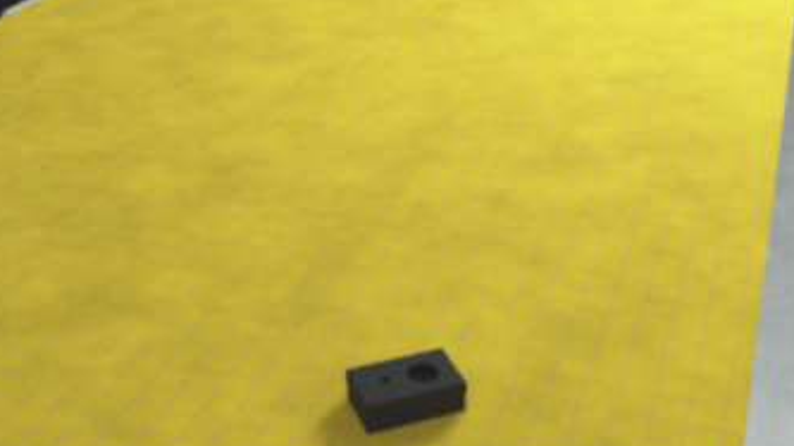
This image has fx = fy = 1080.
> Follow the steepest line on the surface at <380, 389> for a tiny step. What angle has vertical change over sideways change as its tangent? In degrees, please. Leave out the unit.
2
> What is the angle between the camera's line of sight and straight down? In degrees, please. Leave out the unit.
61
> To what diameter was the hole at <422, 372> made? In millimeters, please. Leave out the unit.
21
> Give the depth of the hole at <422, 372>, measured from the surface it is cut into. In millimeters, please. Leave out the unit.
7
